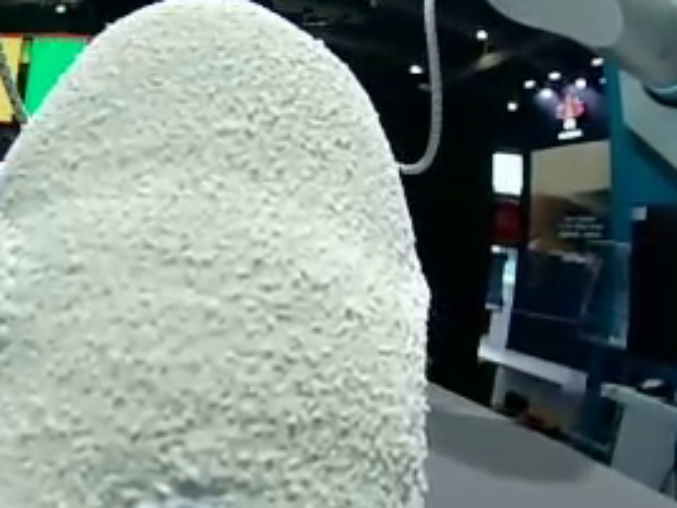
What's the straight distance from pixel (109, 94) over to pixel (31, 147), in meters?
0.012 m
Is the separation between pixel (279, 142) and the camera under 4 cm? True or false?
False
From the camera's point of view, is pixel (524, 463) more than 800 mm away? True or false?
False
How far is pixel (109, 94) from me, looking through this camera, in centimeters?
6.3 cm
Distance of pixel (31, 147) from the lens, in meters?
0.059 m
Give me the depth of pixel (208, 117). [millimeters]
65 mm
